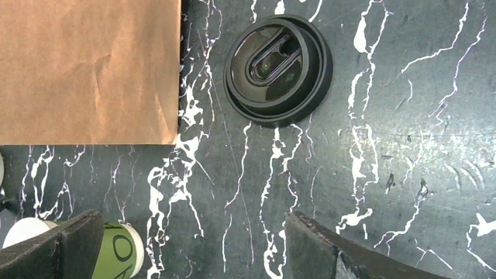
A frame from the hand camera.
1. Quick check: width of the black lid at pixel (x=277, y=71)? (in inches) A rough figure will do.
3 in, roughly.
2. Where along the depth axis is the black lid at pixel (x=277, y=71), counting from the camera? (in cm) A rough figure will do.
About 26 cm from the camera.
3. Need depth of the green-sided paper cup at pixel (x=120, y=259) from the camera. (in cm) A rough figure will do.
It's roughly 33 cm from the lens.
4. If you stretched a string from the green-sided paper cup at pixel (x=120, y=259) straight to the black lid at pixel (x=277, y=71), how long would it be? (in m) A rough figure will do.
Looks like 0.22 m.
